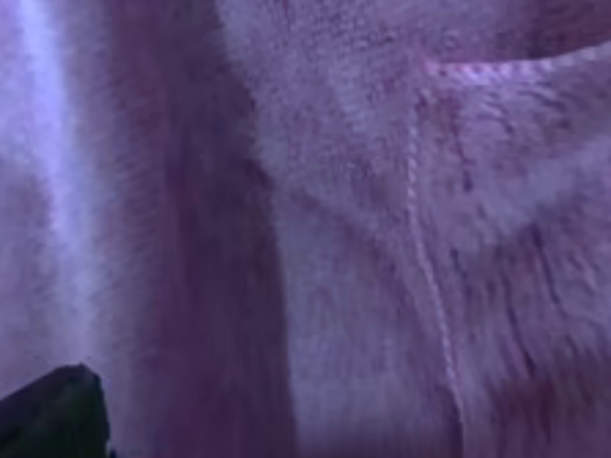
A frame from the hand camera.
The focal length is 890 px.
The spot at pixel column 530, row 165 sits 15 cm from the camera.
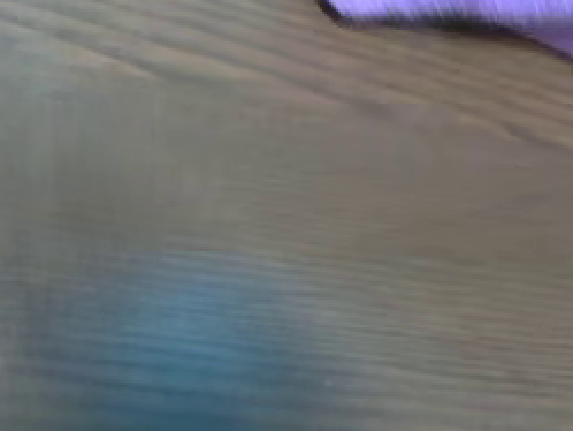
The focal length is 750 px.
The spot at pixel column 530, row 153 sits 35 cm from the camera.
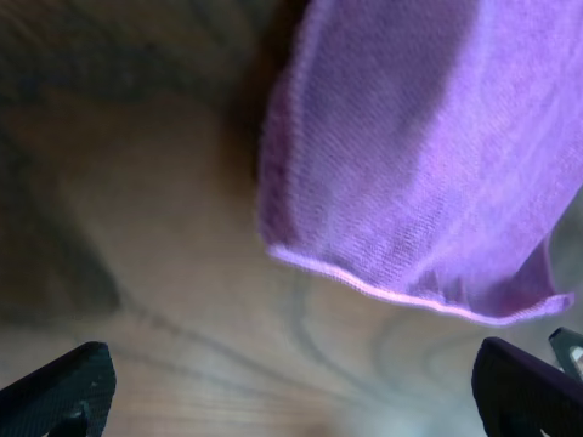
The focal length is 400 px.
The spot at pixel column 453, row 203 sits 18 cm from the camera.
